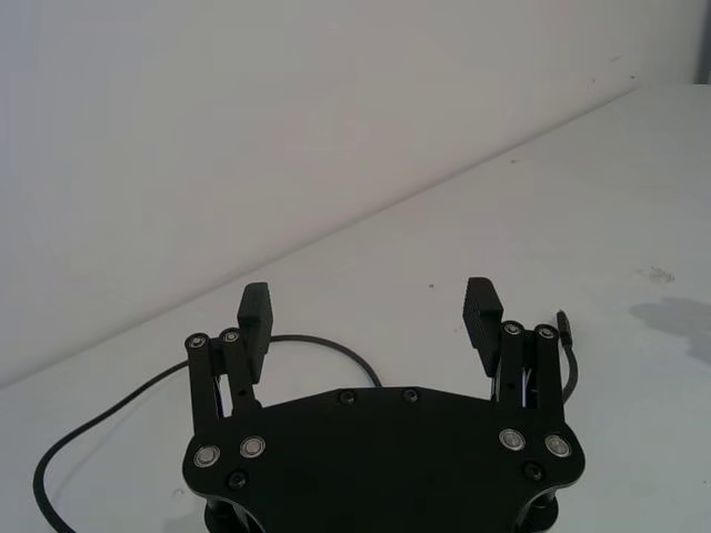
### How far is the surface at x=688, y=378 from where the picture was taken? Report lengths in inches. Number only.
10.7

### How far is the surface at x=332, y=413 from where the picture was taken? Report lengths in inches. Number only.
4.3

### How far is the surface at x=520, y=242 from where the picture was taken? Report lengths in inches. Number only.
17.1

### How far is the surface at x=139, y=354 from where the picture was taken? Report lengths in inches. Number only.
17.2

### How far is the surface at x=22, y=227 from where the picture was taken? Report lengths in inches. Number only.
15.4

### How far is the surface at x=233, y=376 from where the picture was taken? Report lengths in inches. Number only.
5.3

